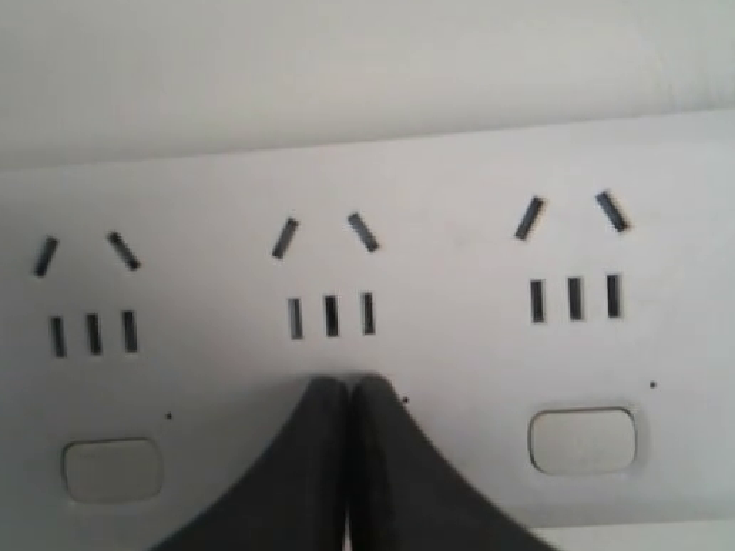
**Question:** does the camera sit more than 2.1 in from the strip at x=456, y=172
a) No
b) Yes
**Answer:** b

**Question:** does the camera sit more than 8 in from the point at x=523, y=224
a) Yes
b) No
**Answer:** b

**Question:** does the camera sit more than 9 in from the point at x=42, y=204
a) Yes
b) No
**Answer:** b

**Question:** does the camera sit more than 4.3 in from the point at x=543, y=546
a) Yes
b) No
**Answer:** b

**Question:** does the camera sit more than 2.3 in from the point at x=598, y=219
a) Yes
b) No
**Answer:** a

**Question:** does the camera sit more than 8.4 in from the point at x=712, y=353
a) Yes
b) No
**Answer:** b

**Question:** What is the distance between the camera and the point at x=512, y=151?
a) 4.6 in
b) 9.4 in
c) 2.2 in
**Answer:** a

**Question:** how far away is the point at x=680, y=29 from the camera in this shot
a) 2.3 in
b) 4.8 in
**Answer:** b

